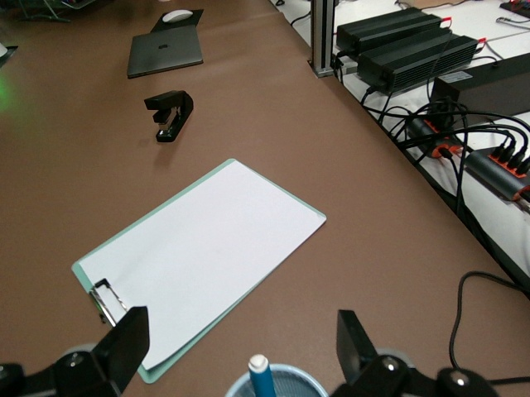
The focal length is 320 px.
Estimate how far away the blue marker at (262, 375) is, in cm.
22.4
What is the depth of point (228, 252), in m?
0.446
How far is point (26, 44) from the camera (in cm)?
116.5
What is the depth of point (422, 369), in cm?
32.5
